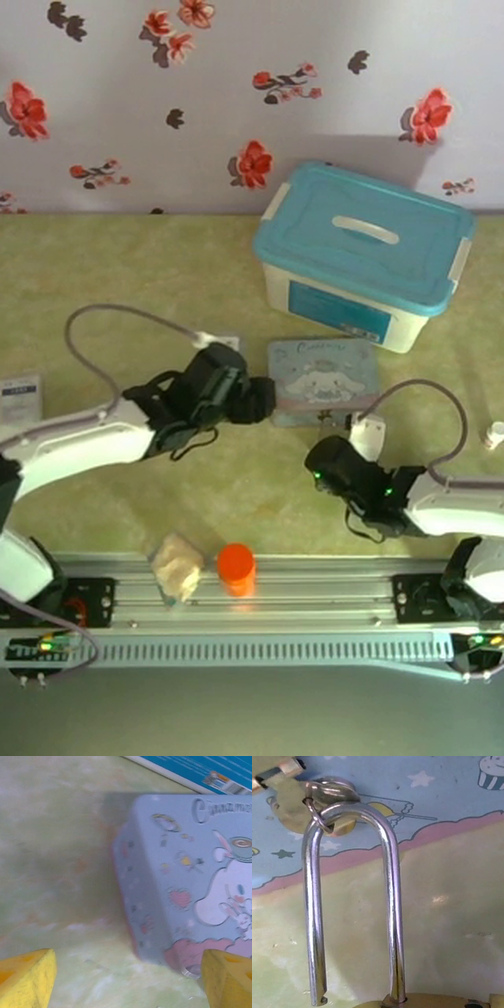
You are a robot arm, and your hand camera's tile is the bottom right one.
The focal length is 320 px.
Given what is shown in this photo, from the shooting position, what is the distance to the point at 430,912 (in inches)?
4.28

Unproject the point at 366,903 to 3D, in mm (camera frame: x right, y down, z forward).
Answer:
(-4, 8, 122)

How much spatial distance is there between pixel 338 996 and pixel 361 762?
82 millimetres

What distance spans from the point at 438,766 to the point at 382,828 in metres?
0.022

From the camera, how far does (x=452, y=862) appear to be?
0.110m

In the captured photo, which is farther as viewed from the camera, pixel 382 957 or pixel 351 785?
pixel 382 957

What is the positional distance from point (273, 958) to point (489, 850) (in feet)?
0.312

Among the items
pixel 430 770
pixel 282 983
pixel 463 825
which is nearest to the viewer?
pixel 430 770

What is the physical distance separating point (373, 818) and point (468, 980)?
58mm

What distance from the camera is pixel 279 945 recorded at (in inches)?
5.31

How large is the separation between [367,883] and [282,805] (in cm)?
4.7

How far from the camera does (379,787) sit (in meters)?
0.084

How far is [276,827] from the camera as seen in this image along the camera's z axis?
0.314 feet

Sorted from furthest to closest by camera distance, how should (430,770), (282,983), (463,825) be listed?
(282,983), (463,825), (430,770)

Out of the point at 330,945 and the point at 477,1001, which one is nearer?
the point at 477,1001

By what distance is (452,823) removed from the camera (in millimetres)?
104

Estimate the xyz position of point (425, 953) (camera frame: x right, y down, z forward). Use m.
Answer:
(0.016, 0.024, 0.106)

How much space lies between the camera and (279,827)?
0.096 m

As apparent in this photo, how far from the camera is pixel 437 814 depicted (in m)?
0.098

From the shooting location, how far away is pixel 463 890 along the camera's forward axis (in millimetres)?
105

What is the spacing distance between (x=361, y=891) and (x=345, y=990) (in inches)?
1.45

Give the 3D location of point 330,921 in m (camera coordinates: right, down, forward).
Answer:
(-0.018, 0.015, 0.127)

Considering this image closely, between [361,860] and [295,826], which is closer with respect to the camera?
[295,826]
